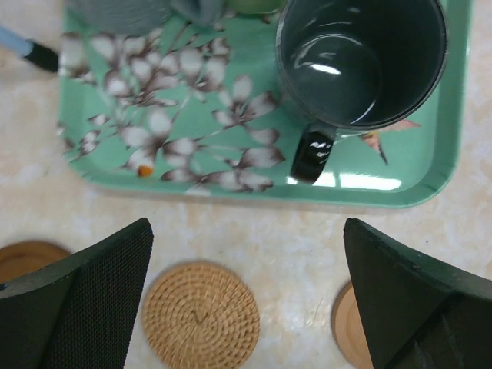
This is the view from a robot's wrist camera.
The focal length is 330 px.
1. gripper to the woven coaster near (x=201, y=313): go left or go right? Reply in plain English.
The woven coaster near (x=201, y=313) is positioned to the gripper's left.
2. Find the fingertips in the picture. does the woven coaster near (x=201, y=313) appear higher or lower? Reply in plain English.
In the picture, the woven coaster near (x=201, y=313) appears lower than the fingertips.
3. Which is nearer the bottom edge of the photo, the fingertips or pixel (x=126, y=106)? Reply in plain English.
The fingertips are closer to the bottom edge than pixel (x=126, y=106).
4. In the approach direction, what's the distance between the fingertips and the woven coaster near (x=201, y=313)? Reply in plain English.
The gripper's remaining advance to be level with the woven coaster near (x=201, y=313) is 13 mm.
